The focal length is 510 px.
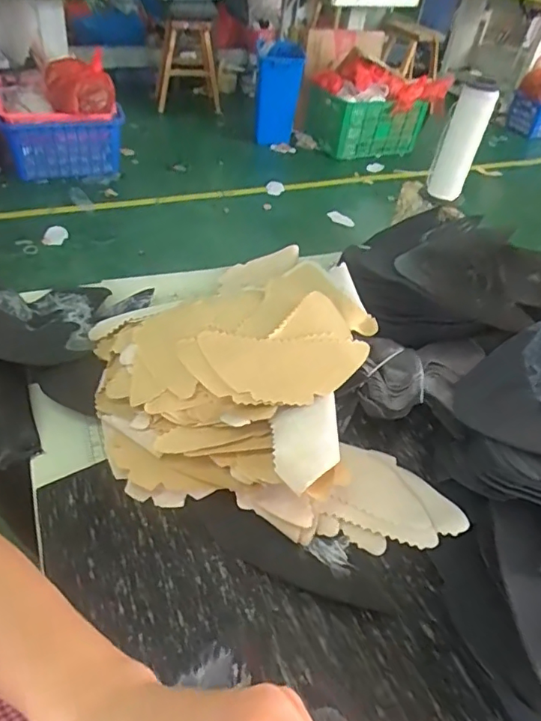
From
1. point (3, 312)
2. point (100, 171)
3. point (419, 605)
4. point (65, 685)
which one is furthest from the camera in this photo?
point (100, 171)

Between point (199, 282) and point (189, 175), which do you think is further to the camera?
point (189, 175)

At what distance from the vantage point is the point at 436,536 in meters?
0.399

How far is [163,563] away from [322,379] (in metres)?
0.195

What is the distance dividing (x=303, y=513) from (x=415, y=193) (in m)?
0.529

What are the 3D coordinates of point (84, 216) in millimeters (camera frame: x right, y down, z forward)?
(-733, -564, 2002)

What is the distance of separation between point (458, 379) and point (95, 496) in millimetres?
340

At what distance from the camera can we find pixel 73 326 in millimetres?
546

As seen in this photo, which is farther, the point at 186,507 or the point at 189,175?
the point at 189,175

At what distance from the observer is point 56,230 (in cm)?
191.6

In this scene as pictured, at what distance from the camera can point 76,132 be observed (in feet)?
6.992

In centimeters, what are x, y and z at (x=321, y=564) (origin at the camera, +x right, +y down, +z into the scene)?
(3.7, 15.1, 38.0)

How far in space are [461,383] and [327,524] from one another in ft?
0.621

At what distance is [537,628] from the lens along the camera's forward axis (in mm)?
321

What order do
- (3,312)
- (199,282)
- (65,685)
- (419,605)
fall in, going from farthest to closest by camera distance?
(199,282), (3,312), (419,605), (65,685)

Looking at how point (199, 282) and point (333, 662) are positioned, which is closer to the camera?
point (333, 662)

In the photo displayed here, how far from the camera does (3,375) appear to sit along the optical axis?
0.466m

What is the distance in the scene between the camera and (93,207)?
6.873 ft

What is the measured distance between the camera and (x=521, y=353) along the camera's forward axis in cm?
49.4

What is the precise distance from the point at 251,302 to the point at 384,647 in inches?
12.90

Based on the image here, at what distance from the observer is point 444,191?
69.5 centimetres

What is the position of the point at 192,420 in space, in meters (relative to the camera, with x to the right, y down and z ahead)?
(-0.066, 0.051, 0.435)
